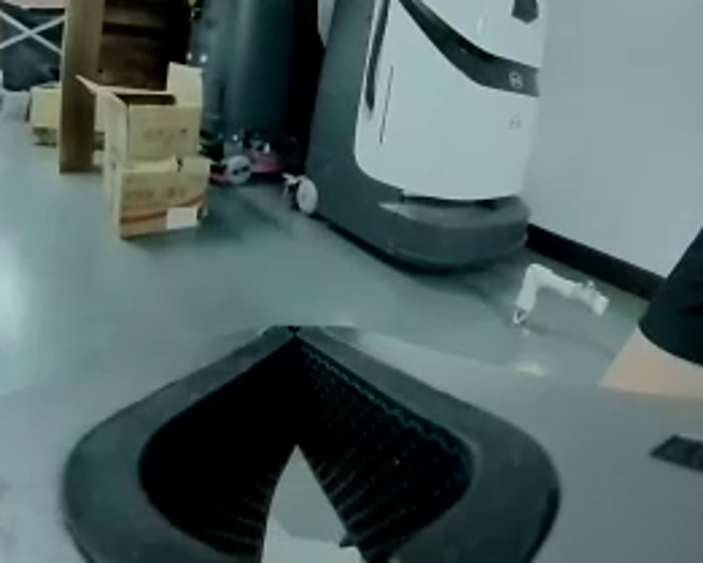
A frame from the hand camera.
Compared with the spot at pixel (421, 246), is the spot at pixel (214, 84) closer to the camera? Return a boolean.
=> False
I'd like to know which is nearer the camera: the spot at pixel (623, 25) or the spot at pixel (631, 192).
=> The spot at pixel (623, 25)
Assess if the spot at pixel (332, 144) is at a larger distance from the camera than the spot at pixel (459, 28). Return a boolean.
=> True
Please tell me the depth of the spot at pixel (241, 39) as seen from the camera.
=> 1.34 m
